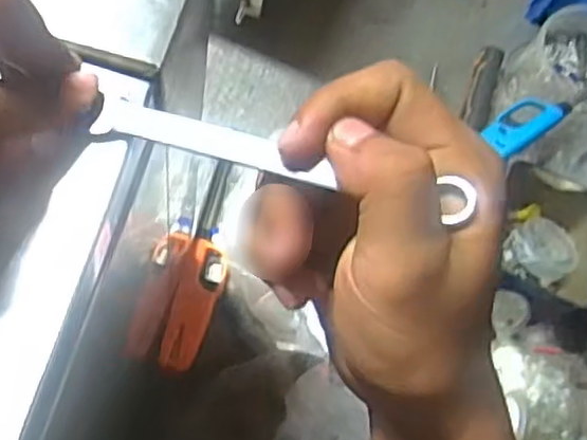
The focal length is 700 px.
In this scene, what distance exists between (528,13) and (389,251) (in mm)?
771

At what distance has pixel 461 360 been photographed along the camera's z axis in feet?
0.77

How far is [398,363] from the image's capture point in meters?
0.22

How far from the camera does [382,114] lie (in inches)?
8.90

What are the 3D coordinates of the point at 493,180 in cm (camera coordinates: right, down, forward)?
(6.2, -1.3, 22.8)

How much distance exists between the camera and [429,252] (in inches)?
8.24

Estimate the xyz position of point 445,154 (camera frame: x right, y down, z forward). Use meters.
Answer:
(0.047, -0.021, 0.225)

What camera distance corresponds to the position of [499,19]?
883 millimetres

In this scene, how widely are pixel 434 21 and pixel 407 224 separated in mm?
710

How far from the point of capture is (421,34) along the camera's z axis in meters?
0.85

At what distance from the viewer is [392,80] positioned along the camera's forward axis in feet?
0.73

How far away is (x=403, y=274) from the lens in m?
0.21

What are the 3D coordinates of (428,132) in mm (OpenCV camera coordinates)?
(42, -28, 224)

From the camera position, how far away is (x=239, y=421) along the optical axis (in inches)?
23.97

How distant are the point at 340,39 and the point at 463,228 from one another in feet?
2.21
